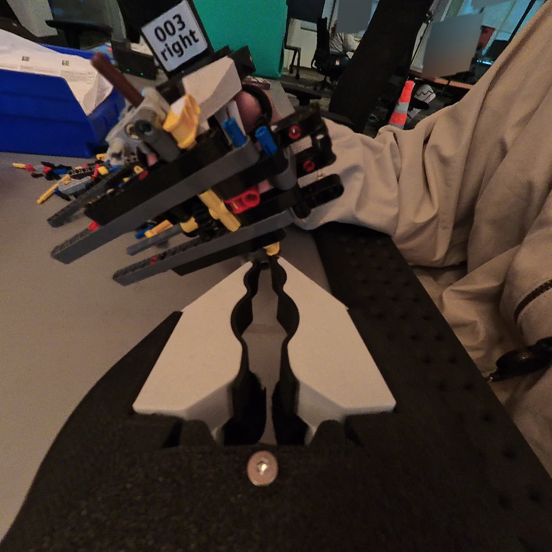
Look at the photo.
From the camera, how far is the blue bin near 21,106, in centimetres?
I'd estimate 33.7 cm.

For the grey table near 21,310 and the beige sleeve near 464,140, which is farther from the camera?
The beige sleeve is further.

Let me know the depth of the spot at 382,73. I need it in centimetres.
Looks like 102.3 cm.

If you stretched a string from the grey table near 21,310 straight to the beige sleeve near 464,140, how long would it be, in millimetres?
Straight line: 453 mm.

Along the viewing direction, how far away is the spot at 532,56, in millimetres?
It's 257 mm away.

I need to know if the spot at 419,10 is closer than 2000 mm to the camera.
Yes.

